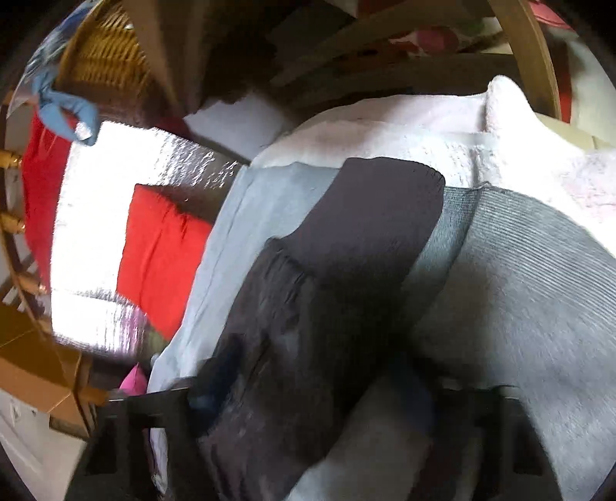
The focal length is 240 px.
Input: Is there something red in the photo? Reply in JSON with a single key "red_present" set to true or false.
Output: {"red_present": true}
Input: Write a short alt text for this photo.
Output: Gripper above dark cloth on grey fabric
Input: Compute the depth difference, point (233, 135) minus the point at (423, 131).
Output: Seen from the camera, point (233, 135) lies further off than the point at (423, 131) by about 20 inches.
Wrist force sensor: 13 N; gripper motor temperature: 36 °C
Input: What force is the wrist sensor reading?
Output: 13 N
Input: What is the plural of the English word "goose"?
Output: Geese
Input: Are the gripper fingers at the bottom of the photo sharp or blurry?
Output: Blurry
